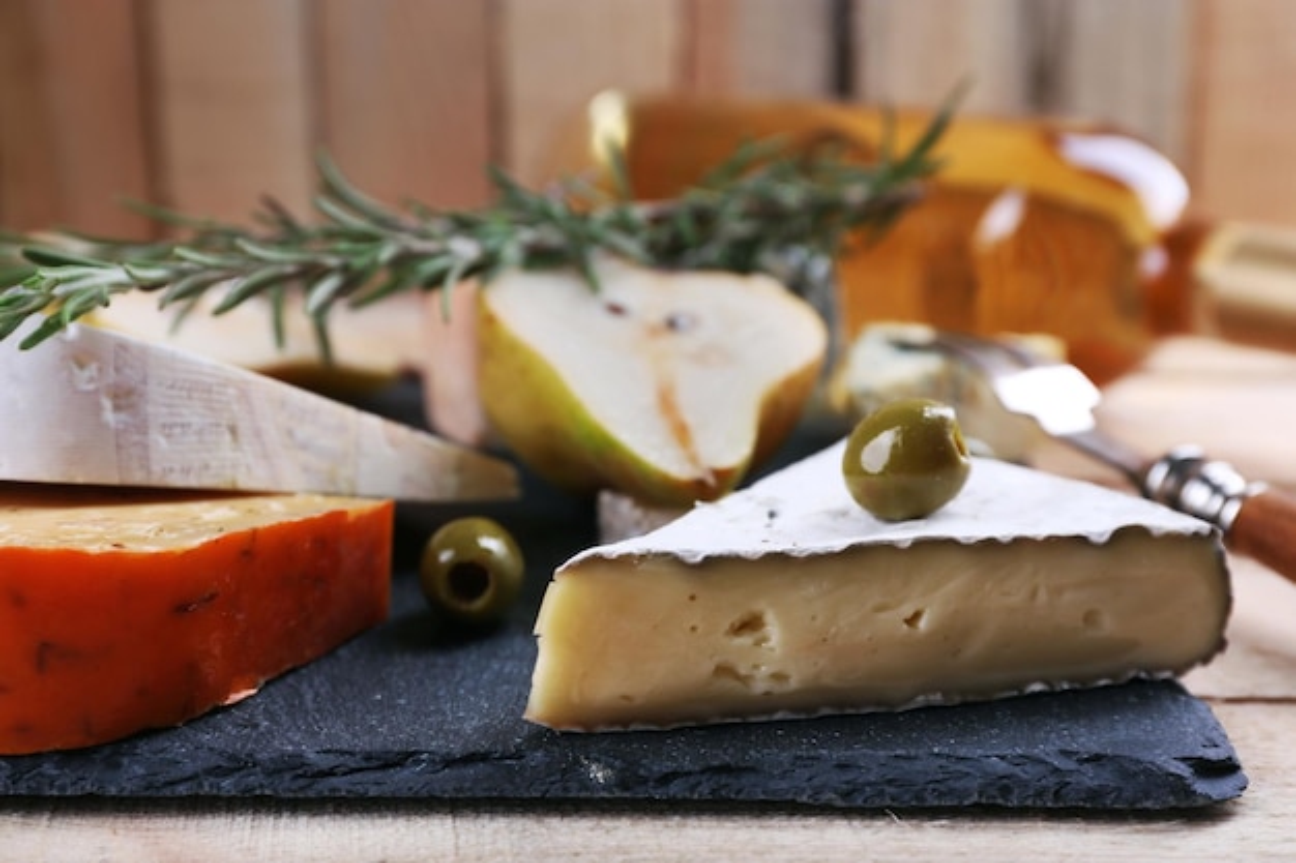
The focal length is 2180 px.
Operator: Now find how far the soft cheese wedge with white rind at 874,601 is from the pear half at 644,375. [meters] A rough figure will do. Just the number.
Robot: 0.09
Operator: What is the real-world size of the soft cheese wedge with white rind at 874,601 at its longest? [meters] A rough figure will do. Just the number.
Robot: 0.10
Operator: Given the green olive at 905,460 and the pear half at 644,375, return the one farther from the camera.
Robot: pear half
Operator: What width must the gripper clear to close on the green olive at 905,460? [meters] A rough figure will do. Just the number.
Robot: 0.02
